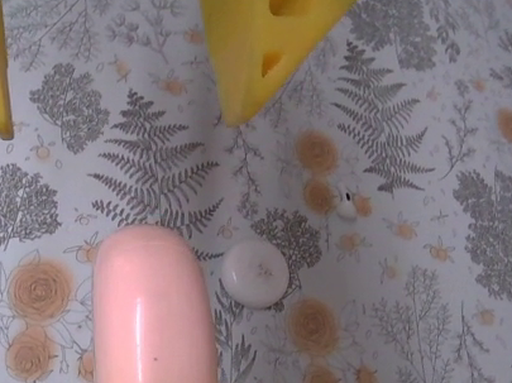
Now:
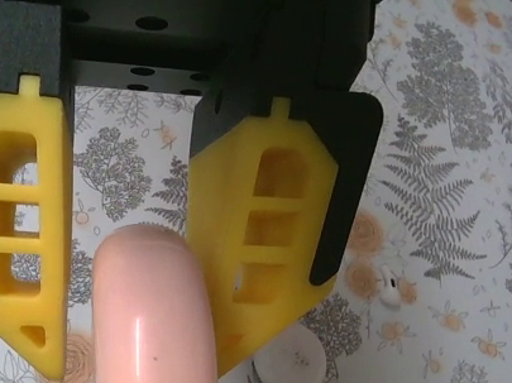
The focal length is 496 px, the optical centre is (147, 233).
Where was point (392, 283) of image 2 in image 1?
[348, 197]
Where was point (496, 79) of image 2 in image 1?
[438, 1]
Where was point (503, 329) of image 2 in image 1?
[452, 235]
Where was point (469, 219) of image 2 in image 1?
[417, 135]
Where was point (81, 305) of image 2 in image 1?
[49, 237]
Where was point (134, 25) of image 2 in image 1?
out of view
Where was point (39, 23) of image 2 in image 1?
out of view
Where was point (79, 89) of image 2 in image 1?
[29, 26]
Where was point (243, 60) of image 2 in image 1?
out of view
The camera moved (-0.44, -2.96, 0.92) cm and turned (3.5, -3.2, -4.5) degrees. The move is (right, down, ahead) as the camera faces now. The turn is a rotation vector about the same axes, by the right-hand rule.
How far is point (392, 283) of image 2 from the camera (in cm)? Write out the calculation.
Match in image 1: (348, 197)
Lens distortion: small
With the camera's turn undone = (348, 197) rotated by (-3.5, 3.2, 4.5) degrees = (382, 244)
Shift in y = 244 − 283 = -39 px
Pixels from centre = 244 − 233 = 11 px
Depth = (focal length × move down − pixels from centre × move ahead) ÷ shift = (496 × (-2.96) − 11 × 0.92) ÷ (-39) = (-1468.16 − 10.12) ÷ (-39) = -1478.28 ÷ (-39) = 37.9 cm
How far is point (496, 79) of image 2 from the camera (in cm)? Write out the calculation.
Match in image 1: (438, 1)
Lens distortion: small
With the camera's turn undone = (438, 1) rotated by (-3.5, 3.2, 4.5) degrees = (485, 54)
Shift in y = 54 − 79 = -25 px
Pixels from centre = 54 − 233 = -179 px
Depth = (focal length × move down − pixels from centre × move ahead) ÷ shift = (496 × (-2.96) − (-179) × 0.92) ÷ (-25) = (-1468.16 − (-164.68)) ÷ (-25) = -1303.48 ÷ (-25) = 52.1 cm
